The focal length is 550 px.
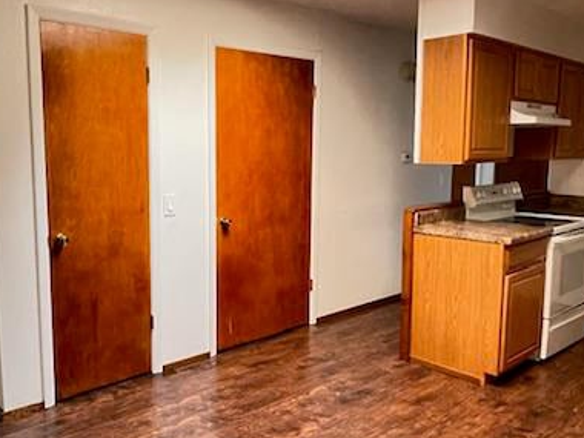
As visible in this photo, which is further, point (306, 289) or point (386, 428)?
point (306, 289)

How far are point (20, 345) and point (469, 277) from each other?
2575 millimetres

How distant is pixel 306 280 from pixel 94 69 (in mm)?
2218

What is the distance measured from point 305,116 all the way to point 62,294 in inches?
82.9

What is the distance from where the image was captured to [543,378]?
3.51m

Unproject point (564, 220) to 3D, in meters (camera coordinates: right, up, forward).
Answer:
(1.94, -0.01, 4.01)

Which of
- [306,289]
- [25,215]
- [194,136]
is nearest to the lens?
[25,215]

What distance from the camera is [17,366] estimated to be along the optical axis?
2.89 meters

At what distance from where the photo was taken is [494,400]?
3.21 metres

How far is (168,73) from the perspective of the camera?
330 centimetres

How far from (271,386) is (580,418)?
168 centimetres

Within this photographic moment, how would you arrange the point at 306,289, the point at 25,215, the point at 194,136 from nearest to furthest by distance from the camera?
1. the point at 25,215
2. the point at 194,136
3. the point at 306,289

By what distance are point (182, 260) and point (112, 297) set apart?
1.64ft

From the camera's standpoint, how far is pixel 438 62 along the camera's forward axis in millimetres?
3456

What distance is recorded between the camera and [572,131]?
14.9 ft

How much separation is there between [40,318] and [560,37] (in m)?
4.02

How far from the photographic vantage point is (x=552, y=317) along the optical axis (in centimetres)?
372

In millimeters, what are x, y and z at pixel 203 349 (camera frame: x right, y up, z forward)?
(-596, -873, 3707)

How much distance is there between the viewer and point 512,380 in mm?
3478

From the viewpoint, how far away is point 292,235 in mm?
4159

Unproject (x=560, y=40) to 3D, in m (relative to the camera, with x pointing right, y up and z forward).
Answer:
(1.98, 1.33, 4.14)

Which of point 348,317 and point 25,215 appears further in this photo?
point 348,317

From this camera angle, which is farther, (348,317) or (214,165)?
(348,317)
